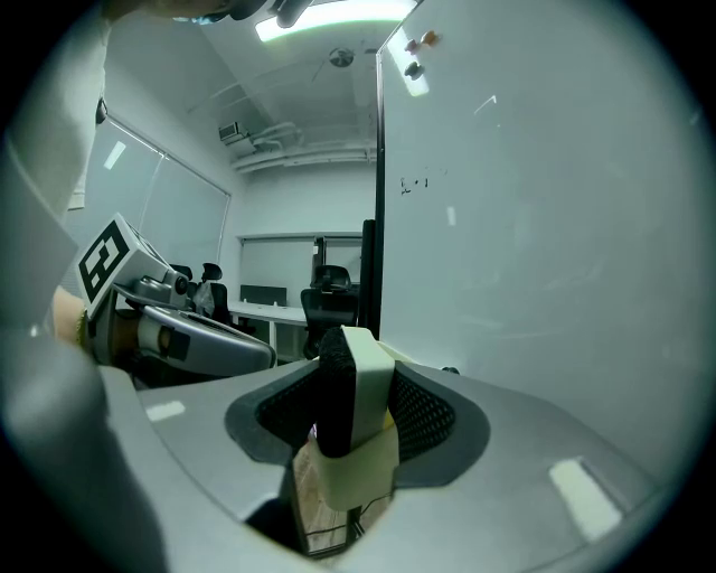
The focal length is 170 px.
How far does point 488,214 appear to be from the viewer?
9.6 centimetres

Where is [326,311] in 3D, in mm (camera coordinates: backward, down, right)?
(-1425, 250, -278)

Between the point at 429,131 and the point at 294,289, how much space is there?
2.446m

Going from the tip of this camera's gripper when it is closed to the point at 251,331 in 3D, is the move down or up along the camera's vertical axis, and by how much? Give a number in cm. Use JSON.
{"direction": "down", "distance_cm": 59.0}

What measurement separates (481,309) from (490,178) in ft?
0.310

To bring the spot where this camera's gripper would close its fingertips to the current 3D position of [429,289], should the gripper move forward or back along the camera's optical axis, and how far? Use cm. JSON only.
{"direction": "forward", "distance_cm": 4.0}

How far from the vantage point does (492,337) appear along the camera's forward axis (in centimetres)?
9.0

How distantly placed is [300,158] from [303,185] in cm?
39.9

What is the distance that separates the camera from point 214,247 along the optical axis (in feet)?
6.591

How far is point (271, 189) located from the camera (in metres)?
2.334

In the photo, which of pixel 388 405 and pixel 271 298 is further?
pixel 271 298

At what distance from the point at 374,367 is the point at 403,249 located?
136mm

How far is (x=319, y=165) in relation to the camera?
2.253 metres

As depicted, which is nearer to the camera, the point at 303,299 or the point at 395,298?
the point at 395,298

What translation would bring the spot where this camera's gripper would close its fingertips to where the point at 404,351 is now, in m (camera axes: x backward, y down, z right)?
(-0.062, 0.020, 0.056)

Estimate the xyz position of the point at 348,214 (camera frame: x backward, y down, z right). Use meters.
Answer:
(-2.226, -0.941, -0.137)

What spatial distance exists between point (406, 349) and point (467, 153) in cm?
19.2

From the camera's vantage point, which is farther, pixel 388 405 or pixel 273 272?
pixel 273 272

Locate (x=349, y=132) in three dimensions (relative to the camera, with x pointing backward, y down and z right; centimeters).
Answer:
(-197.5, -217.8, -12.8)

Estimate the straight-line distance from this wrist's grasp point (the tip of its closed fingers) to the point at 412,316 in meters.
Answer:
0.086

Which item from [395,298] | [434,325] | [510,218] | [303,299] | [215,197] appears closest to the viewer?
[510,218]

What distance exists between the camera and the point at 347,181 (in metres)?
2.218

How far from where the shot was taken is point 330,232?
224.9cm

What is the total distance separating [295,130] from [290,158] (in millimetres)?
407

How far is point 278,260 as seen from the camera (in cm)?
239.3

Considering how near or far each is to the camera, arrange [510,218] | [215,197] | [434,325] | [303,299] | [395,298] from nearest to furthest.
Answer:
[510,218], [434,325], [395,298], [303,299], [215,197]

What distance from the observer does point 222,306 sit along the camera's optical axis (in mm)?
1565
